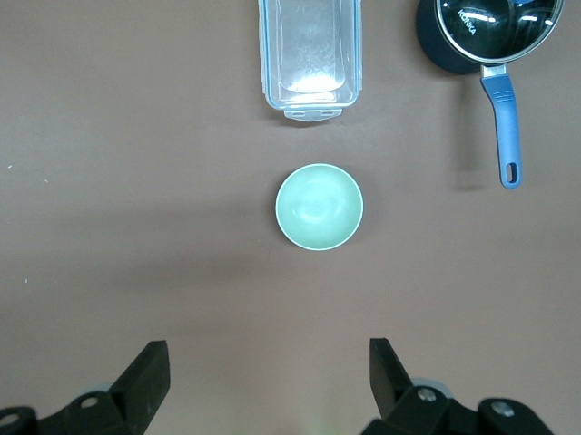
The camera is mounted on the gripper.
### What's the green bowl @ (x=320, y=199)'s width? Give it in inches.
approx. 5.3 in

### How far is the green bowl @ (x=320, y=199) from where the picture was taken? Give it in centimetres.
approx. 58.1 cm

